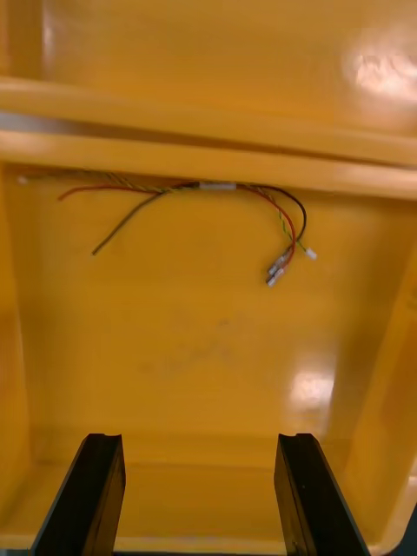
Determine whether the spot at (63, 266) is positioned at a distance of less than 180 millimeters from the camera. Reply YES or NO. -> NO.
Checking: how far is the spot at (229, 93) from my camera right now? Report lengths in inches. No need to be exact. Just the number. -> 9
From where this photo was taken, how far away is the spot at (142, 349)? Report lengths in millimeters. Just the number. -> 282
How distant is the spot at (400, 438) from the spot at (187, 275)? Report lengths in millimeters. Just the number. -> 208
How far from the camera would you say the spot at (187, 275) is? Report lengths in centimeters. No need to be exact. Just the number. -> 26
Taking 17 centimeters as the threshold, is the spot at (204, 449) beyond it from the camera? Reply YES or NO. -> YES.
